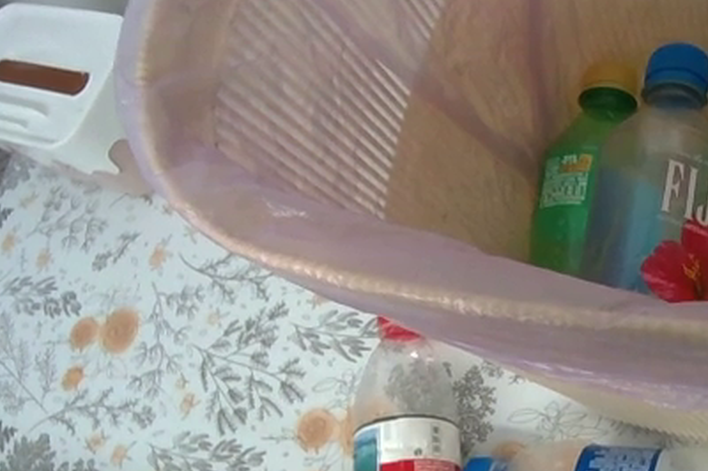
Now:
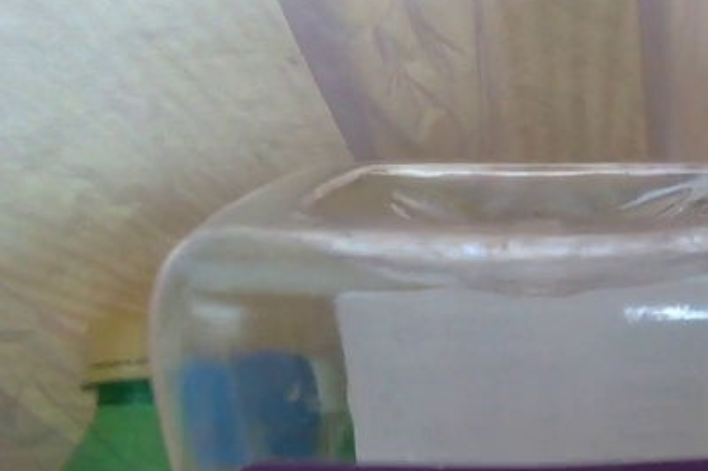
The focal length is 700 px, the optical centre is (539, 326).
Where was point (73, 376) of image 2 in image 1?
[576, 90]
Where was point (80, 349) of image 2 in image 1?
[584, 76]
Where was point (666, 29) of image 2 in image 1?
out of view
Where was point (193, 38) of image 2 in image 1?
out of view
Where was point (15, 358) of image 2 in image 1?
[567, 63]
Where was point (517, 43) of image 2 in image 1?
out of view
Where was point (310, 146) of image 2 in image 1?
out of view
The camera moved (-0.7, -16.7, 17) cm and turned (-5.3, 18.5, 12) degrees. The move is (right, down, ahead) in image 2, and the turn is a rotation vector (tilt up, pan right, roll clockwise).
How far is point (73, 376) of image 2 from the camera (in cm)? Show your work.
In image 1: (576, 90)
Lens distortion: small
Without the rotation = (576, 90) rotated by (5.3, -18.5, -12) degrees = (281, 24)
Shift in y = 24 - 376 = -352 px
Pixels from centre = 24 - 326 = -302 px
Depth = (focal length · move down - pixels from centre · move ahead) / shift = (700 · (-16.7) - (-302) · 17) / (-352) = (-11690 - (-5134)) / (-352) = -6556 / (-352) = 18.6 cm
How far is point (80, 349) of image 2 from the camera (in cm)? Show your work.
In image 1: (584, 76)
Lens distortion: small
Without the rotation = (584, 76) rotated by (5.3, -18.5, -12) degrees = (286, 7)
Shift in y = 7 - 349 = -342 px
Pixels from centre = 7 - 326 = -319 px
Depth = (focal length · move down - pixels from centre · move ahead) / shift = (700 · (-16.7) - (-319) · 17) / (-342) = (-11690 - (-5423)) / (-342) = -6267 / (-342) = 18.3 cm
